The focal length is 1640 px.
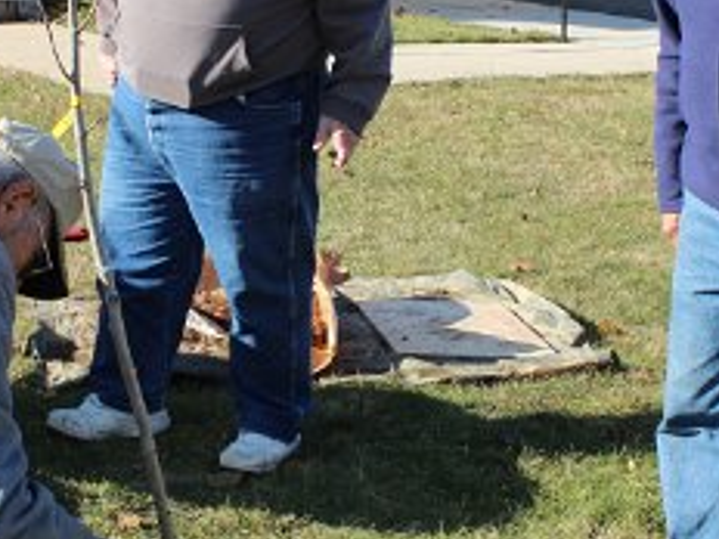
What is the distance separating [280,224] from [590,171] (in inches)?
205

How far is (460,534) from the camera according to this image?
4.31 metres

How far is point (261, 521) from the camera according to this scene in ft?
14.1

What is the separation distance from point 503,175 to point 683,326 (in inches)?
221

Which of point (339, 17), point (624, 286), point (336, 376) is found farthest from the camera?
point (624, 286)

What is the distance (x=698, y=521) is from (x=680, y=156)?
2.60ft

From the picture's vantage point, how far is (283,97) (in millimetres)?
4284

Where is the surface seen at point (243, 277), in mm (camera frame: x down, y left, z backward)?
(20, 309, -4359)

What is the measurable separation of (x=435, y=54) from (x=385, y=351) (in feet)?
29.2

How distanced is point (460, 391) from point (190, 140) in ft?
4.85

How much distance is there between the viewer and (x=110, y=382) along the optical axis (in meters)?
4.72

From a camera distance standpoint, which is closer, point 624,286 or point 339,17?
point 339,17

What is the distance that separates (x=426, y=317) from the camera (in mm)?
5983

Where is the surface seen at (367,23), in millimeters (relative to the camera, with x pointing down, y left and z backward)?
(-639, -20, -4246)

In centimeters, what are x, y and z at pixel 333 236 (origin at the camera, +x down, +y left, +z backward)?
(-15, 12, -743)

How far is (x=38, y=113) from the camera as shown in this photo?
32.1ft

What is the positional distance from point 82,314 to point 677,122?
2.69m

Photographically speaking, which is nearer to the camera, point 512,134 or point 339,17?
point 339,17

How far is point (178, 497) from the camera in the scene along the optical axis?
439 cm

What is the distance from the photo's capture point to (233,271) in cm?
435

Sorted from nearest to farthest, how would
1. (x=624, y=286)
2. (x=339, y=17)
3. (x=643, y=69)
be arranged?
(x=339, y=17)
(x=624, y=286)
(x=643, y=69)

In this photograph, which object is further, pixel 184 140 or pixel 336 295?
pixel 336 295

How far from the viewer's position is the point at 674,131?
362 centimetres
